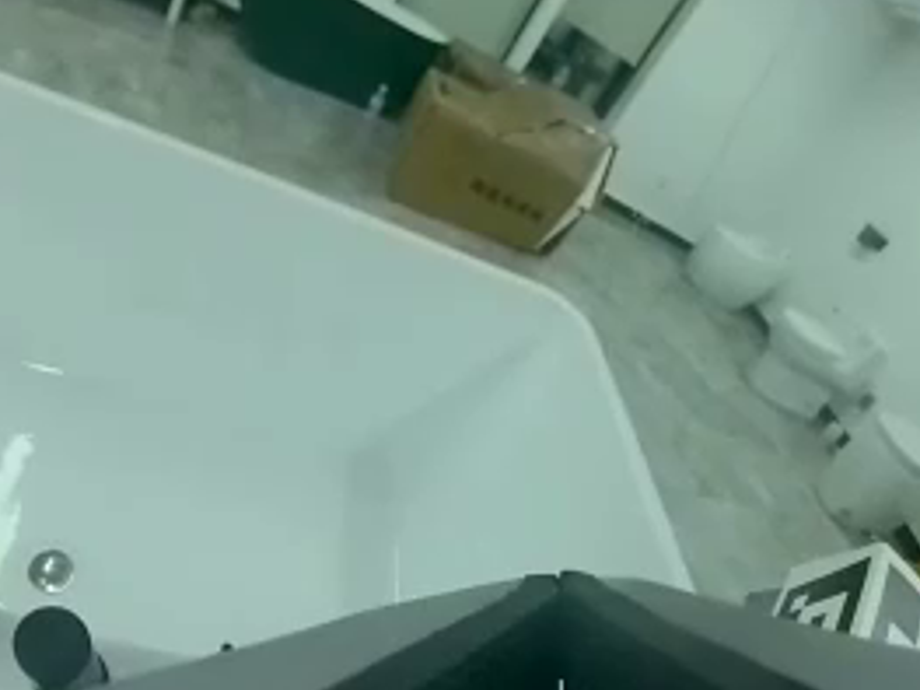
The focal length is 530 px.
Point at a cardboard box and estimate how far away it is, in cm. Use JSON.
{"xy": [498, 155], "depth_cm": 209.5}
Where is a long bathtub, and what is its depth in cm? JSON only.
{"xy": [169, 369], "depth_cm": 79.2}
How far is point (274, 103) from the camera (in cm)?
222.7
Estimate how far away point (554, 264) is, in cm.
256.3
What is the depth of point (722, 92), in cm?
360.6
